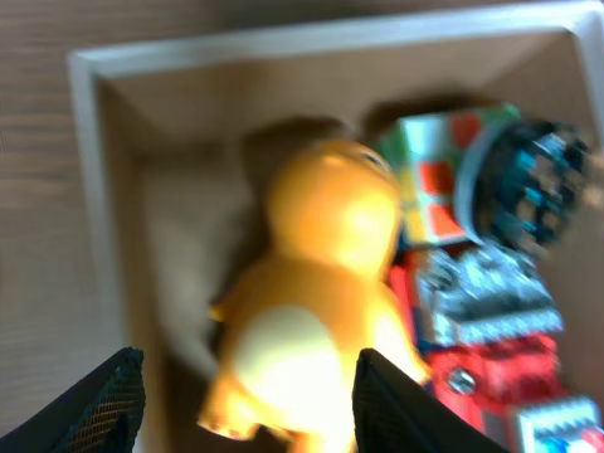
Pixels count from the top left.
1. A scan reads the image's pixels row by row starting from the bottom. Which does it reach first, the yellow toy located at (307,310) or the colourful puzzle cube located at (422,146)?
The yellow toy.
2. To nest the colourful puzzle cube located at (422,146) onto the yellow toy located at (307,310), which horizontal direction must the colourful puzzle cube located at (422,146) move as the camera sees it: left or right?
Left.
3. If an outpainting tool extended the scene outward past the colourful puzzle cube located at (422,146), away from the yellow toy located at (307,310), which border would grow, right or left?
Right.
